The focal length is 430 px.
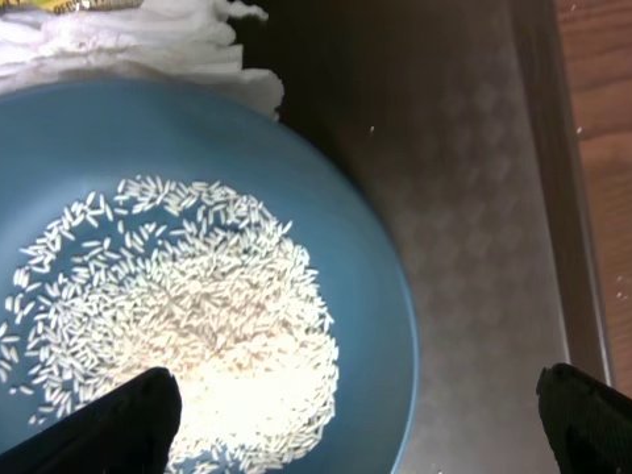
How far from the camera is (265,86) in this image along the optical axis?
7.72 inches

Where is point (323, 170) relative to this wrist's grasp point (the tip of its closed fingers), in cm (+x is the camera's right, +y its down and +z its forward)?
(-0.5, -6.0, 7.4)

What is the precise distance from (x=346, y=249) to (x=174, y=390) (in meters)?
0.103

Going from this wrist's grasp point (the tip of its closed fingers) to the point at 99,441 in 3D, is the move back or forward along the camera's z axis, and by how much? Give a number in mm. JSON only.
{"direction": "back", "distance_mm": 20}

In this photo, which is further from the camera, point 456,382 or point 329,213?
point 456,382

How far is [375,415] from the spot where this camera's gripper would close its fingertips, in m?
0.101

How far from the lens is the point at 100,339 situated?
0.638 ft

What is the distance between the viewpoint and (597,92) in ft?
0.704

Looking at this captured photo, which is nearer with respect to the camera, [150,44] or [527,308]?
[150,44]

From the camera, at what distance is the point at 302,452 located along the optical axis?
0.199 meters

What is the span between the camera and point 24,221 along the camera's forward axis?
19.0 centimetres

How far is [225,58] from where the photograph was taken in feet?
0.630

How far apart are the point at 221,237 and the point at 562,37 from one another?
20.2 cm

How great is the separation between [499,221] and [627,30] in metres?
0.129

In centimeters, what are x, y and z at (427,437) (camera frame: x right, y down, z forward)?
(5.7, 10.2, 21.2)

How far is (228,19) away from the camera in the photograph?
19.4 centimetres

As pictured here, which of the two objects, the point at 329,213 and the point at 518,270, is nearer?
the point at 329,213

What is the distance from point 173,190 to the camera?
7.69 inches

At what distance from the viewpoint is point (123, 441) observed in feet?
0.268

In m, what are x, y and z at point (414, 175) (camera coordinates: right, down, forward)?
(0.048, -0.030, 0.205)

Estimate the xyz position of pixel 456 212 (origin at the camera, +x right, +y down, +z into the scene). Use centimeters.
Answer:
(7.0, -1.2, 20.7)

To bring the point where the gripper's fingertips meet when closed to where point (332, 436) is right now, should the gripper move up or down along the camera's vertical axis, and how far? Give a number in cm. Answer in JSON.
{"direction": "down", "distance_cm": 5.8}

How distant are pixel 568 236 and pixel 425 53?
12.0 centimetres

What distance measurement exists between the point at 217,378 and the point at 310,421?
47 millimetres

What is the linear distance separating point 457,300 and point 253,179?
0.115m
